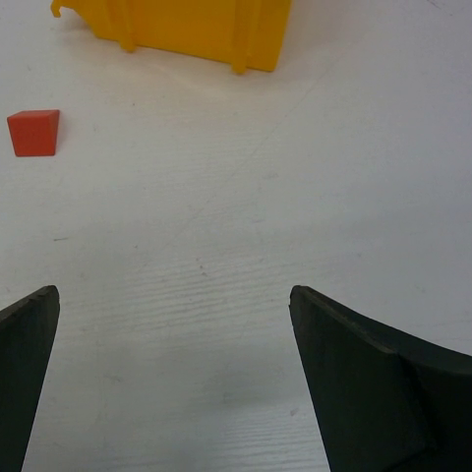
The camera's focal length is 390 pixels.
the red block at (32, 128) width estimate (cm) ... 3
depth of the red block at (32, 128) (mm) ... 271
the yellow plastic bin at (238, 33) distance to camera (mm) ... 256
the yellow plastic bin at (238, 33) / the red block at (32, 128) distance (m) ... 0.15
